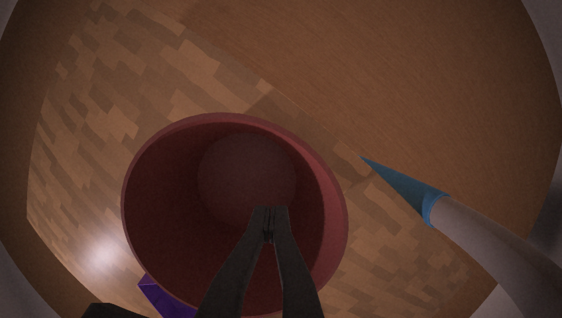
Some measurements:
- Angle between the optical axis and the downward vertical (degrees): 11°
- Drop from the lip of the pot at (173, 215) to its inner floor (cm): 19 centimetres
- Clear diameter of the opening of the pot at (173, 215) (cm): 23 centimetres
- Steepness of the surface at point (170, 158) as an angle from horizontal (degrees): 84°
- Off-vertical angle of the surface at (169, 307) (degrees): 0°
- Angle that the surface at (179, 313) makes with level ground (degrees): 90°
